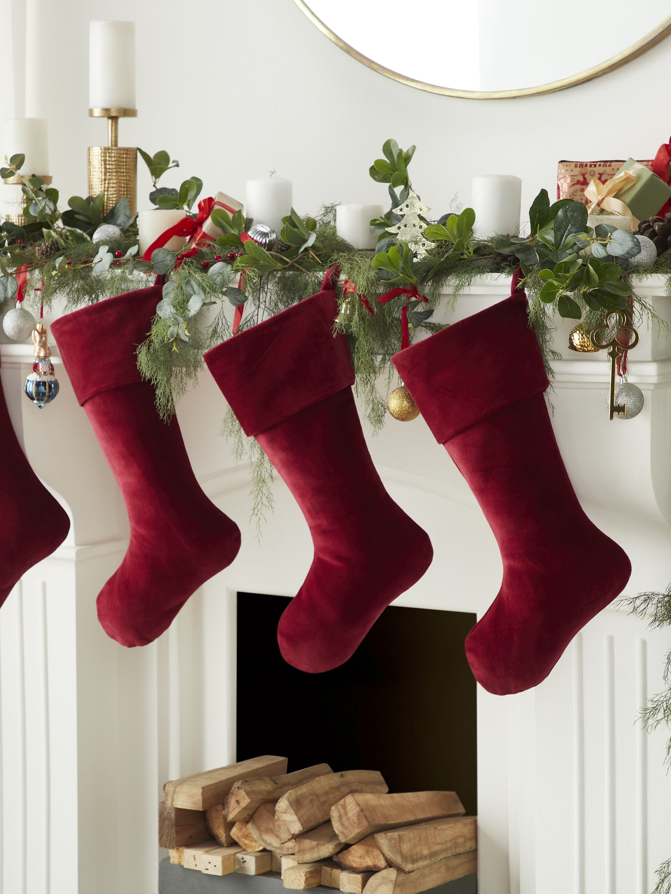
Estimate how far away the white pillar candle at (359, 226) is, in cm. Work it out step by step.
Endpoints: (336, 212), (383, 212)
True size ≈ 6.3 cm
Size in pixels = 383 − 336 = 47 px
Focal length ≈ 2330 px
Depth = focal length × true size ÷ size in pixels = 2330 × 6.3 ÷ 47 = 312.3 cm
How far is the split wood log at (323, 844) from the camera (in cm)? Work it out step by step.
Endpoints: (297, 862), (342, 841)
True size ≈ 7.1 cm
Size in pixels = √((342 − 297)² + (862 − 841)²) = 50 px
Depth = focal length × true size ÷ size in pixels = 2330 × 7.1 ÷ 50 = 330.9 cm
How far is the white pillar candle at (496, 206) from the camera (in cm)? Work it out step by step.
Endpoints: (492, 174), (492, 236)
True size ≈ 8.1 cm
Size in pixels = 236 − 174 = 62 px
Depth = focal length × true size ÷ size in pixels = 2330 × 8.1 ÷ 62 = 304.4 cm
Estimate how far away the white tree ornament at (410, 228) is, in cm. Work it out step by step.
Endpoints: (393, 209), (434, 246)
True size ≈ 7.2 cm
Size in pixels = √((434 − 393)² + (246 − 209)²) = 55 px
Depth = focal length × true size ÷ size in pixels = 2330 × 7.2 ÷ 55 = 305.0 cm
